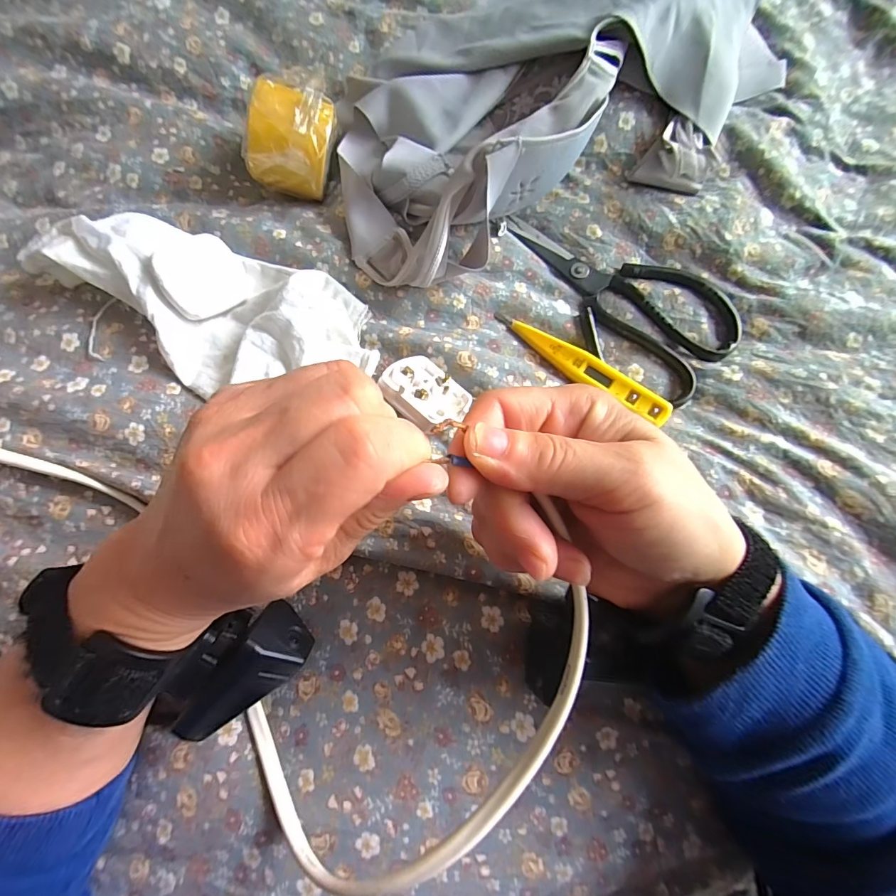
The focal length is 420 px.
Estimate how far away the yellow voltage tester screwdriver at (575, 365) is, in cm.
26.4
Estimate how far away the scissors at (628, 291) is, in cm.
28.7
